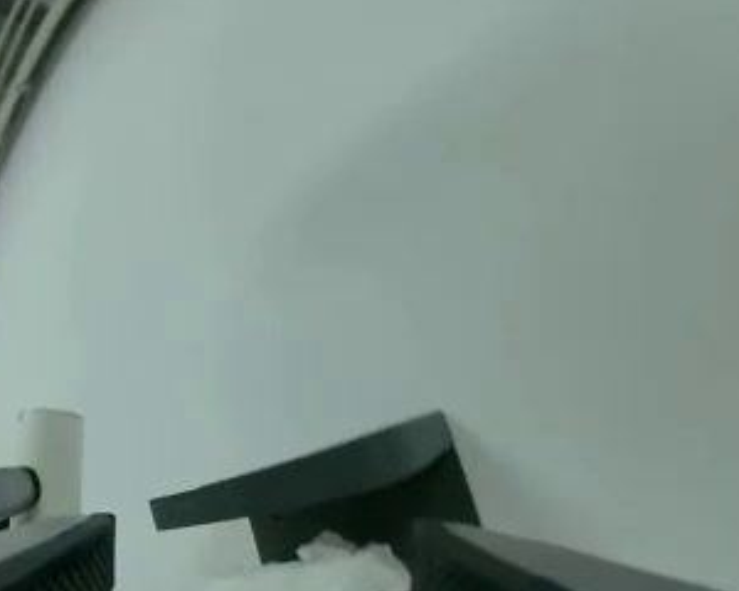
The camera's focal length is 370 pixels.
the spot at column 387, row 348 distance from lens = 0.256m
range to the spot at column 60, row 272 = 0.506m
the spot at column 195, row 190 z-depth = 0.373m
